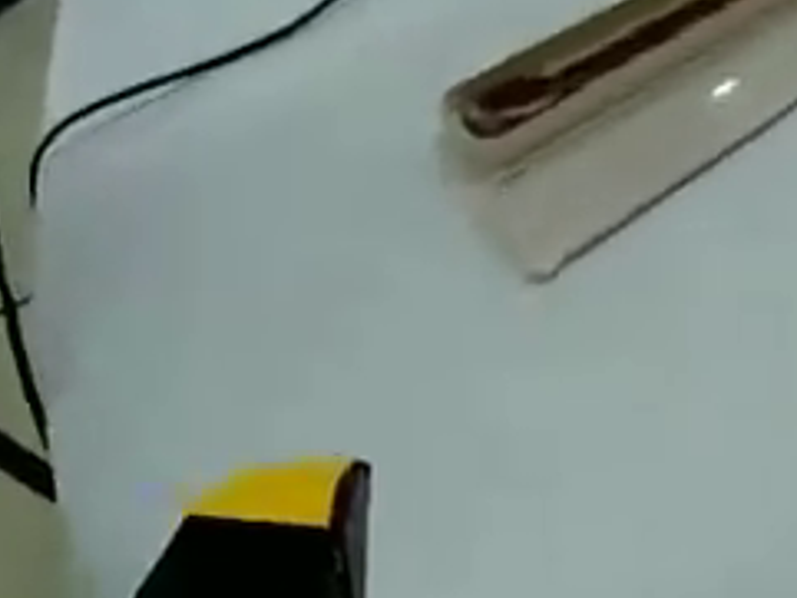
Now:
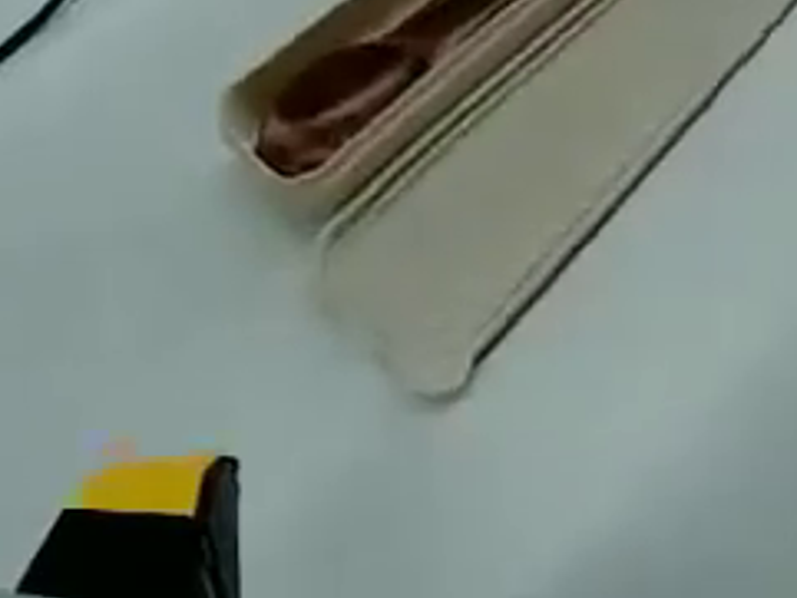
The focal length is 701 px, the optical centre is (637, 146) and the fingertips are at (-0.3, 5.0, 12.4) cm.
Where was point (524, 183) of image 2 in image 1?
[625, 167]
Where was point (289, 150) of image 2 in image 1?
[483, 125]
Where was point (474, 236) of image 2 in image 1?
[587, 192]
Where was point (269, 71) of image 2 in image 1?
[475, 82]
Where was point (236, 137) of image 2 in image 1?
[449, 115]
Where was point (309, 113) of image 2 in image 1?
[499, 108]
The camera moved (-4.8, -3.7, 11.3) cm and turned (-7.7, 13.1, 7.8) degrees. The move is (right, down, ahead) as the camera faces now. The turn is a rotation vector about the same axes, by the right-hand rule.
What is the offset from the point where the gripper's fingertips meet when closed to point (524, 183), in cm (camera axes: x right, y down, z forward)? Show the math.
In image 1: (625, 167)
Lens distortion: small
Without the rotation = (625, 167) rotated by (7.7, -13.1, -7.8) degrees = (458, 84)
Shift in y = 84 − 183 = -99 px
Pixels from centre = 84 − 146 = -62 px
Depth = (focal length × move down − pixels from centre × move ahead) ÷ shift = (701 × (-3.7) − (-62) × 11.3) ÷ (-99) = (-2593.7 − (-700.6)) ÷ (-99) = -1893.1 ÷ (-99) = 19.1 cm
Right of the camera = (x − centre x) × depth ÷ focal length = (524 − 637) × 19.1 ÷ 701 = -3.1 cm
Down from the camera = (y − centre y) × depth ÷ focal length = (183 − 146) × 19.1 ÷ 701 = 1.0 cm
From the fingertips = (right, down, depth) − fingertips = (-3.1, 1.0, 19.1) − (-0.3, 5.0, 12.4) = (-2.8, -4.0, 6.7) cm
Is that point where the fingertips would close? no
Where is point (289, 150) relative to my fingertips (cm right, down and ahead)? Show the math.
In image 1: (483, 125)
Lens distortion: large, but it has little effect on this depth
Without the rotation = (483, 125) rotated by (7.7, -13.1, -7.8) degrees = (292, 59)
Shift in y = 59 − 150 = -91 px
Pixels from centre = 59 − 146 = -87 px
Depth = (focal length × move down − pixels from centre × move ahead) ÷ shift = (701 × (-3.7) − (-87) × 11.3) ÷ (-91) = (-2593.7 − (-983.1)) ÷ (-91) = -1610.6 ÷ (-91) = 17.7 cm
Right of the camera ≈ -9.6 cm
Down from the camera ≈ 0.1 cm
From the fingertips = (right, down, depth) − fingertips = (-9.6, 0.1, 17.7) − (-0.3, 5.0, 12.4) = (-9.3, -4.9, 5.3) cm
Is that point where the fingertips would close? no
